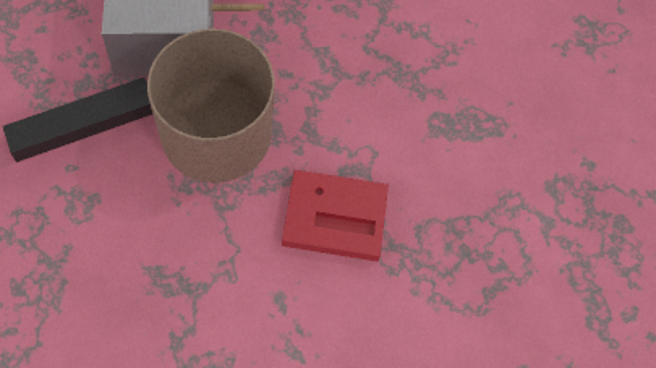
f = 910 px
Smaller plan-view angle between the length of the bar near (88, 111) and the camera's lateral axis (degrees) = 24
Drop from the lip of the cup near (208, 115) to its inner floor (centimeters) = 6.9
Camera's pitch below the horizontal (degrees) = 67
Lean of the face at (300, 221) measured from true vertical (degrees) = 90
